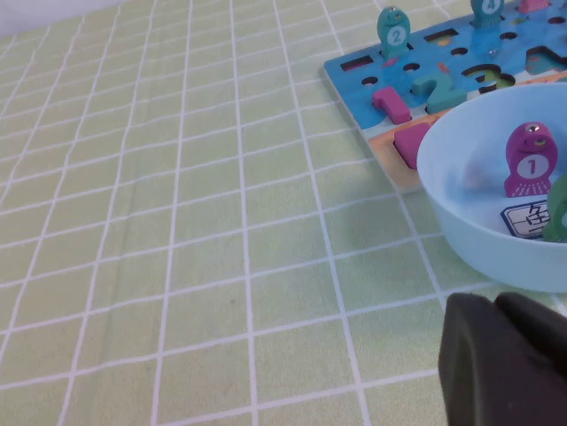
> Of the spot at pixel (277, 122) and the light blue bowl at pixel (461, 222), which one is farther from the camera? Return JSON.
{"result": "spot at pixel (277, 122)"}
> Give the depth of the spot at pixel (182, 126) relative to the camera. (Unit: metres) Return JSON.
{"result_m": 0.474}
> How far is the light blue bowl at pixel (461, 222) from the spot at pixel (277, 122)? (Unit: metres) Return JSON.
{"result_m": 0.218}
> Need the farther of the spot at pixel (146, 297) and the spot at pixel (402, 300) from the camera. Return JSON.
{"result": "spot at pixel (146, 297)"}
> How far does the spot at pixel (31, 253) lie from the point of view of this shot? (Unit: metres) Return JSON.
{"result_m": 0.393}
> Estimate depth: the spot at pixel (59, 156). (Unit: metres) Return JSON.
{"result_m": 0.488}
